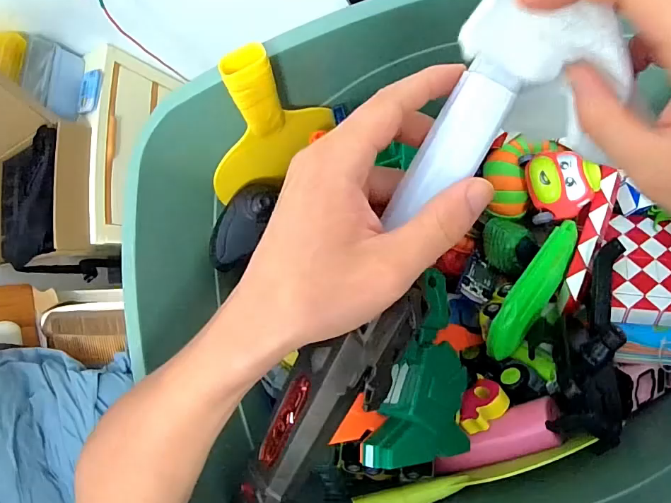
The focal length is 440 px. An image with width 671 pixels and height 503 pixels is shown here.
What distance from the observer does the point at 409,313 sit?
0.633 feet

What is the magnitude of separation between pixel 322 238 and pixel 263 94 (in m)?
0.166

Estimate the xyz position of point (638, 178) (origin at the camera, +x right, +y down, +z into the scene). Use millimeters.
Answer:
(109, -26, 129)

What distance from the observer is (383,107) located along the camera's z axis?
17.1cm

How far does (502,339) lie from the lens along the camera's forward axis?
312 millimetres

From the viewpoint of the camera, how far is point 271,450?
0.250m

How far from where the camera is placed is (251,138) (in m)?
0.335

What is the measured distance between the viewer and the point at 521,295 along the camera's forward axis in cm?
31.0

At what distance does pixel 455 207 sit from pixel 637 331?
0.938 ft

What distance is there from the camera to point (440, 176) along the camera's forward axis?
181mm

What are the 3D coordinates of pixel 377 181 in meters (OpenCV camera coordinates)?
(0.020, -0.033, 0.208)

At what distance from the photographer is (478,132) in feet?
0.564

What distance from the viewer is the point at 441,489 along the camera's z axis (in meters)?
0.292

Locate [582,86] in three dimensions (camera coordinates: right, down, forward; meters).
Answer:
(0.093, -0.064, 0.140)
